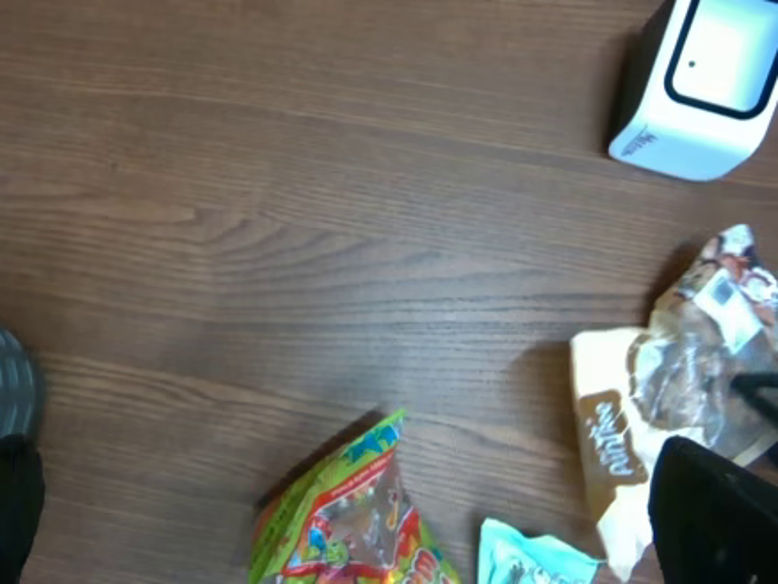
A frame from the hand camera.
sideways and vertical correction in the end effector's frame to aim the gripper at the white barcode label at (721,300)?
Right 0.269 metres; down 0.127 metres.
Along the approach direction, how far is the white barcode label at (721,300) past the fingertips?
0.281 metres.
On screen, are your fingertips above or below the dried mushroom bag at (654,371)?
Below.
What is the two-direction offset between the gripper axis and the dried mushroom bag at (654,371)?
Right 0.214 metres; down 0.163 metres.
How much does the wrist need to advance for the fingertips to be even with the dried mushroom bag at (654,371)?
0.248 metres.
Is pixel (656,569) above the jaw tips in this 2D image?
No.
